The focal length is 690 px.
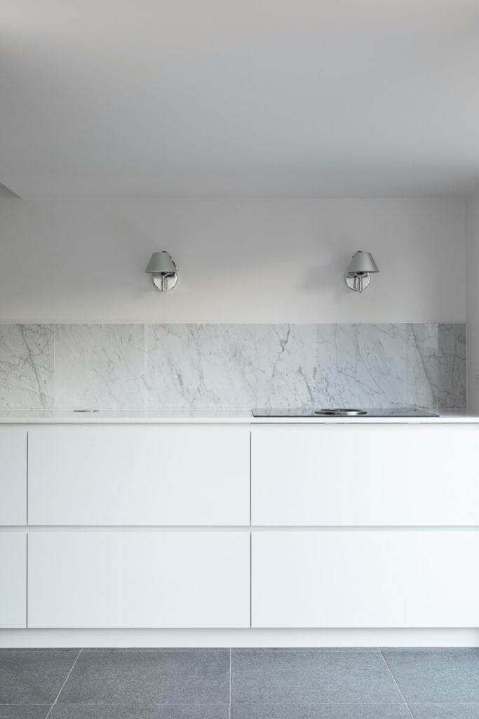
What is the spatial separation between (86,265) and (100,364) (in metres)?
0.57

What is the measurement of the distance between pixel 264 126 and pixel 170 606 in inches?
84.2

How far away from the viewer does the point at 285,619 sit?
315cm

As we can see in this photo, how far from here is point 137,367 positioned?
388 centimetres

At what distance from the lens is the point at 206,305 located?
154 inches

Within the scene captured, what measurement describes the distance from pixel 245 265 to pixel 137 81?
65.7 inches

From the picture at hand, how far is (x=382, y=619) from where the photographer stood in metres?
3.16

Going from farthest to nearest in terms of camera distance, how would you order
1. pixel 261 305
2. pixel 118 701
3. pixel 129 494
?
1. pixel 261 305
2. pixel 129 494
3. pixel 118 701

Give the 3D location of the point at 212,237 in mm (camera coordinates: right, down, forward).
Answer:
(-152, -692, 3928)

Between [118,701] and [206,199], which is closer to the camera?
[118,701]

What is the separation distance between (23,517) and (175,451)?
2.49ft

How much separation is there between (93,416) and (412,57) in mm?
2122

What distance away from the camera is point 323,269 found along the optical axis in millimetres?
3926

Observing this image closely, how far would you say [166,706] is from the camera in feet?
8.65

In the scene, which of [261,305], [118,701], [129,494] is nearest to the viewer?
[118,701]

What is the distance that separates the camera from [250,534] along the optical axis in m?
3.17

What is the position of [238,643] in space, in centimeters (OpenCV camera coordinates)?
(-1, 131, 320)

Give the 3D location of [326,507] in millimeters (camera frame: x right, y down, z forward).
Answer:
(400, 679, 3176)

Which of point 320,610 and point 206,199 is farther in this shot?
point 206,199

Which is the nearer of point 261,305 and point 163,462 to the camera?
point 163,462

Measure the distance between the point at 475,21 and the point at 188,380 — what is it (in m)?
2.41

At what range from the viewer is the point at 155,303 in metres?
3.92

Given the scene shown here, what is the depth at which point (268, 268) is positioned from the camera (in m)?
3.92
